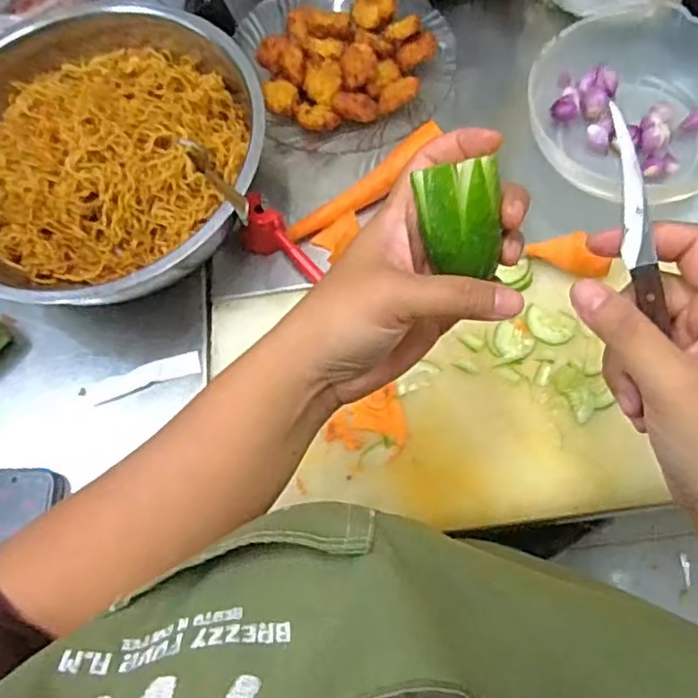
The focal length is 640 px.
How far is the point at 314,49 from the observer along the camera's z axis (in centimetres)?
55.3

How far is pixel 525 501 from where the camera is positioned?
0.428m

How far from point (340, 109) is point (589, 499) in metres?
0.364

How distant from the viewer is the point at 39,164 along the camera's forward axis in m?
0.531

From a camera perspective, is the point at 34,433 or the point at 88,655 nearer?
the point at 88,655

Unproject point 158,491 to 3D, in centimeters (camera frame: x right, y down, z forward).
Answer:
(-8.4, 6.4, 29.0)

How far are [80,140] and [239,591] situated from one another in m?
0.429

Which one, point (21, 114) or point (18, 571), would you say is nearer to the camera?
point (18, 571)

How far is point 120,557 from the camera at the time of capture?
0.283 meters

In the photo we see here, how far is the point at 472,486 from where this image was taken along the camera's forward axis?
43.7 cm

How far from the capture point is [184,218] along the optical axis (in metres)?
0.506

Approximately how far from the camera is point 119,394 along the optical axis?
1.620 ft

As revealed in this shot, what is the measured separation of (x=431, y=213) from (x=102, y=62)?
42.1cm

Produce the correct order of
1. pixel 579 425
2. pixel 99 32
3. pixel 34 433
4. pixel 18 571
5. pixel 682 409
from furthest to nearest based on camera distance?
pixel 99 32
pixel 34 433
pixel 579 425
pixel 18 571
pixel 682 409

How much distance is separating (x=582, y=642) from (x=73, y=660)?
0.558 feet

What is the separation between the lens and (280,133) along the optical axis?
1.875 feet

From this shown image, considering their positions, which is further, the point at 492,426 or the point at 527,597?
the point at 492,426

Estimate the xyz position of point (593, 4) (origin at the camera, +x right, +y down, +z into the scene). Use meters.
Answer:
(0.213, -0.298, 0.544)

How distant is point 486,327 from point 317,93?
25.3cm

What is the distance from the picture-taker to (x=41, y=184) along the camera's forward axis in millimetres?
532

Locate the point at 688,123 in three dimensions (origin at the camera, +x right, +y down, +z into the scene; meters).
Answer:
(0.283, -0.187, 0.515)

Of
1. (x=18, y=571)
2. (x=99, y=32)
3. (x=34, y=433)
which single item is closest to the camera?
(x=18, y=571)

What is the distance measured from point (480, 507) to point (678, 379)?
0.749ft
